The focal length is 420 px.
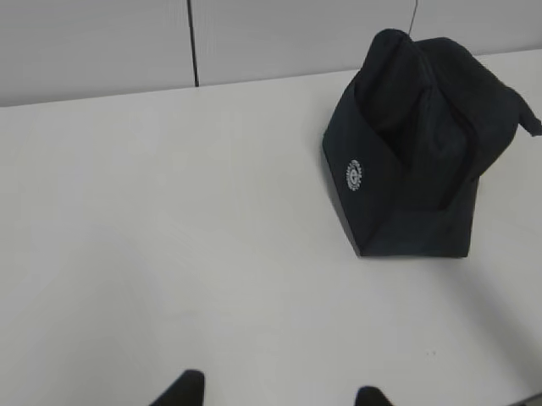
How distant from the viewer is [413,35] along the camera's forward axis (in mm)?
753

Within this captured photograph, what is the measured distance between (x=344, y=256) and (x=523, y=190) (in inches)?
10.82

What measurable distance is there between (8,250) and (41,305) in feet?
0.274

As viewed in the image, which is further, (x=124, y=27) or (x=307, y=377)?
(x=124, y=27)

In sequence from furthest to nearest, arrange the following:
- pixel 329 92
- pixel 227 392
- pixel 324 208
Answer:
pixel 329 92 > pixel 324 208 > pixel 227 392

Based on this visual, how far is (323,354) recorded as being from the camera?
1.195 ft

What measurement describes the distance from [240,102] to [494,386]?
1.619ft

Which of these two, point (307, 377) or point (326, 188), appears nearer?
point (307, 377)

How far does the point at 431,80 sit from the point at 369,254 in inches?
7.13

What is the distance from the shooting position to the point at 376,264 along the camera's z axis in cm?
44.0

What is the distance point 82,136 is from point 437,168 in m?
0.456

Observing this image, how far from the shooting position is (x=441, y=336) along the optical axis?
38.4 cm

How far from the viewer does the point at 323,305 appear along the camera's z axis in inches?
15.74

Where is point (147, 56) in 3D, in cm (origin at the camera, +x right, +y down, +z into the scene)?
(-18.7, -20.2, 63.4)

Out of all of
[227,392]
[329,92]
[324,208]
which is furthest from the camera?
[329,92]

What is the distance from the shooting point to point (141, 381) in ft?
1.111

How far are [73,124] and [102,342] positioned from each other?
34.6cm

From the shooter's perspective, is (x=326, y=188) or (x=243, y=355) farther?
(x=326, y=188)

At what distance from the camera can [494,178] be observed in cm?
55.8

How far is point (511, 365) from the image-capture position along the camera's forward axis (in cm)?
36.7

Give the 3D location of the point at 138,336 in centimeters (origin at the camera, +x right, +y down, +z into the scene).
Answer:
(-11.6, 12.8, 36.7)

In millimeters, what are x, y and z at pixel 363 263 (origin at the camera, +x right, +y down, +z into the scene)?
(98, 78, 440)

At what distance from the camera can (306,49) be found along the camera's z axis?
28.03 inches
